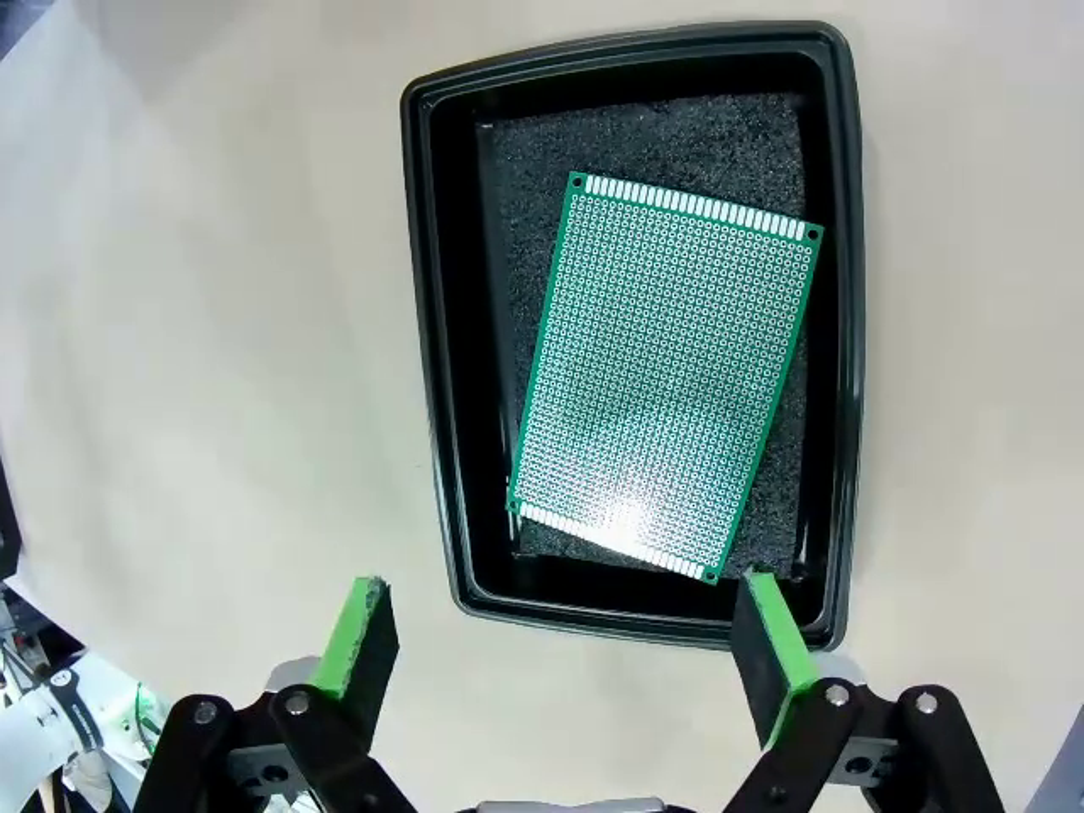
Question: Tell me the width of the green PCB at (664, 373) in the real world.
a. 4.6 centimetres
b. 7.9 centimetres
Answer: b

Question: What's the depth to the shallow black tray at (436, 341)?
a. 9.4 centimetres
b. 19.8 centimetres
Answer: b

